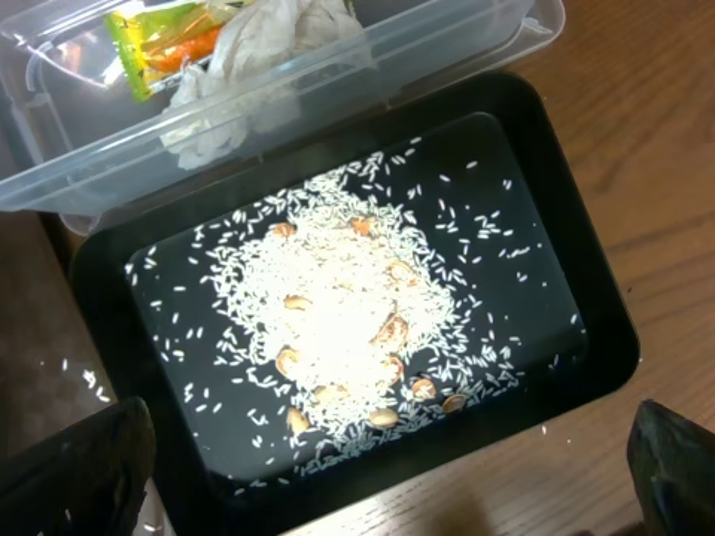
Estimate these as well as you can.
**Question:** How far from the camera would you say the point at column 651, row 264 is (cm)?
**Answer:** 28.4 cm

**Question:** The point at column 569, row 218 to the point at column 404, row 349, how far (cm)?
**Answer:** 12.2 cm

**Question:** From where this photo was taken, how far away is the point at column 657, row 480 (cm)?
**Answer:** 8.3 cm

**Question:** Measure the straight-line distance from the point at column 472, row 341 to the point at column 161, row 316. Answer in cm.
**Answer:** 18.8 cm

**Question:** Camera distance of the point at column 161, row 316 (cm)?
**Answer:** 29.6 cm

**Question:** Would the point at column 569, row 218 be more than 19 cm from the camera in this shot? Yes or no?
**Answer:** Yes

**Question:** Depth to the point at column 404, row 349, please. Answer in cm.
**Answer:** 29.0 cm

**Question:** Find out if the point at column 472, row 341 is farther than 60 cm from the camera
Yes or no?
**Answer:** No

